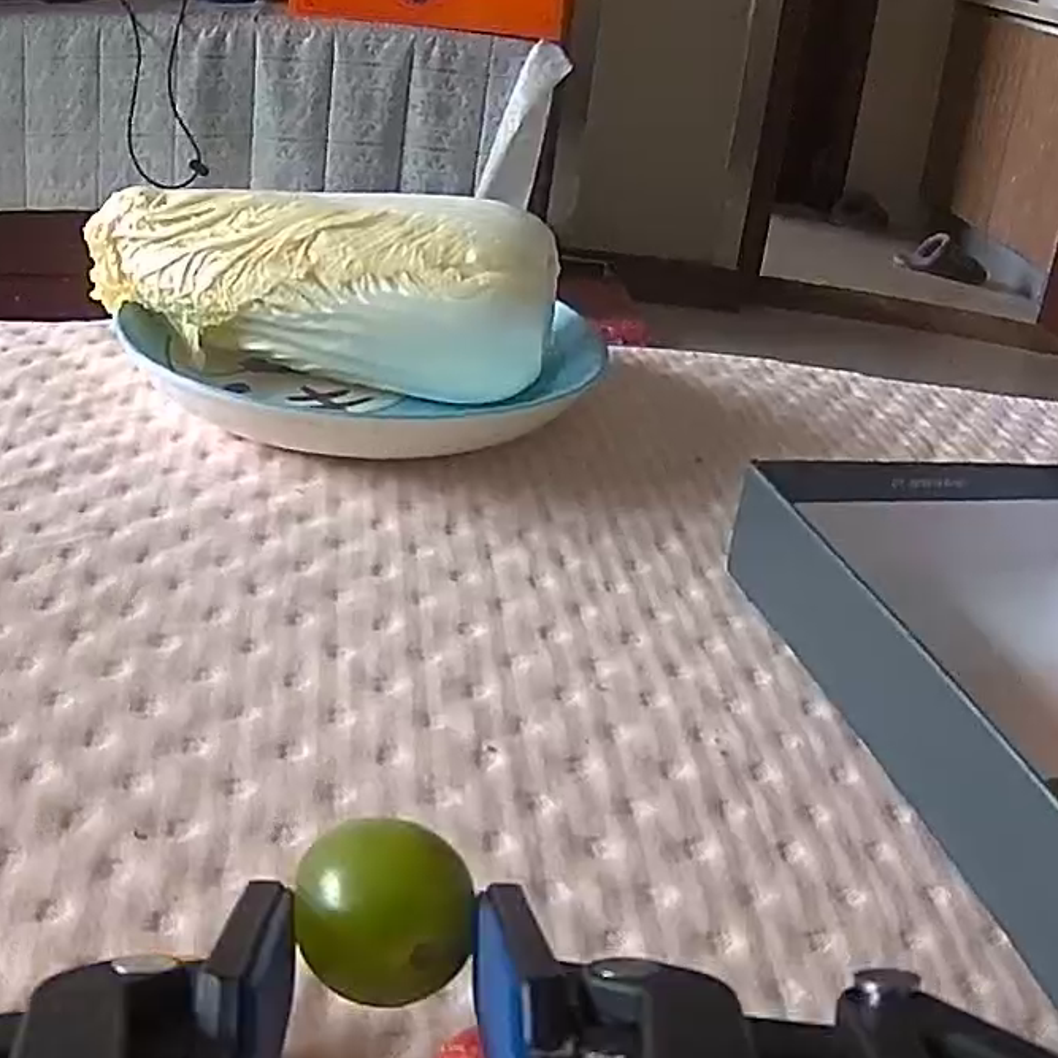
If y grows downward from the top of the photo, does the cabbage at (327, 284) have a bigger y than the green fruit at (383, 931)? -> no
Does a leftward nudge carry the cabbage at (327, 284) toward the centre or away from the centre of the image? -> away from the centre
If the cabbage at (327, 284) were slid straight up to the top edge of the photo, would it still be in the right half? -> no
